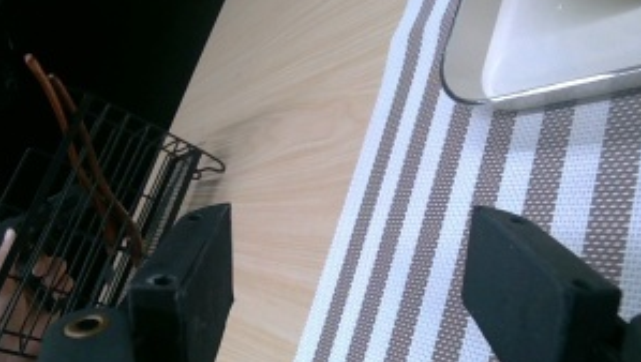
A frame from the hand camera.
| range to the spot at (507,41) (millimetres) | 202 |
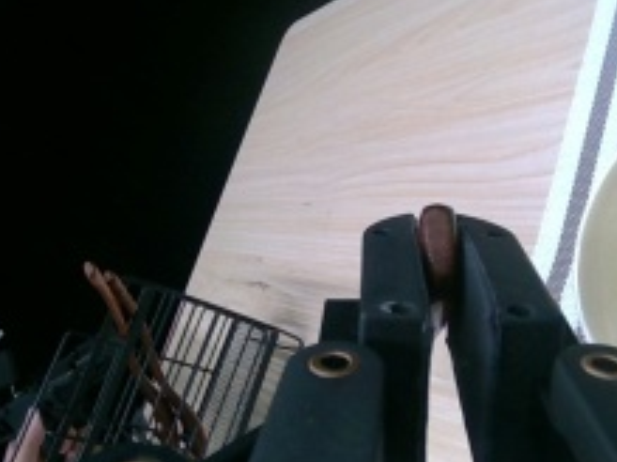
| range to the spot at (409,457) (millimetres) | 78 |
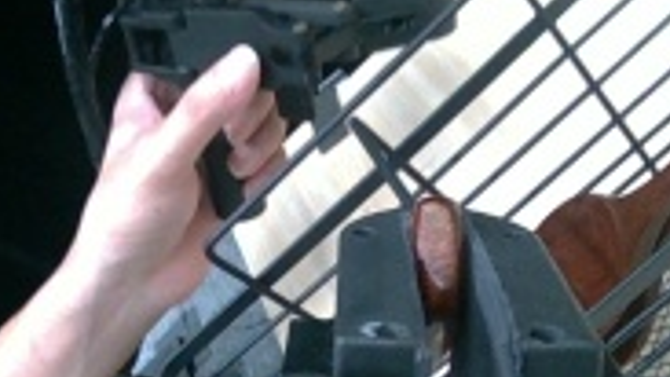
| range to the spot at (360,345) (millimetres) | 75 |
